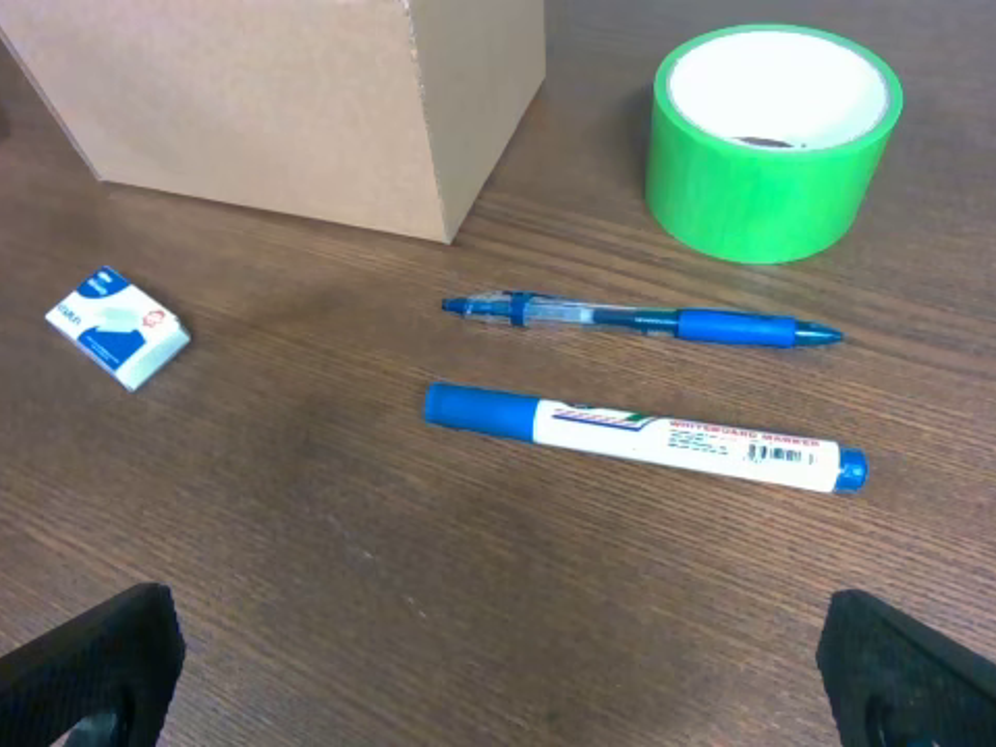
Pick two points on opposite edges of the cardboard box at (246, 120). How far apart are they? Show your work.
True size ≈ 20.9 cm
Edge pixels: (61, 120), (517, 120)
Apparent size = 517 − 61 = 456 px
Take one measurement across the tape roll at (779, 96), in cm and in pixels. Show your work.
True size ≈ 7.9 cm
Edge pixels: (652, 135), (880, 153)
Apparent size = √((880 − 652)² + (153 − 135)²) = 229 px
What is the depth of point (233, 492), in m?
0.228
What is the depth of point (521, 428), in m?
0.221
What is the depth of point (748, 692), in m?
0.179
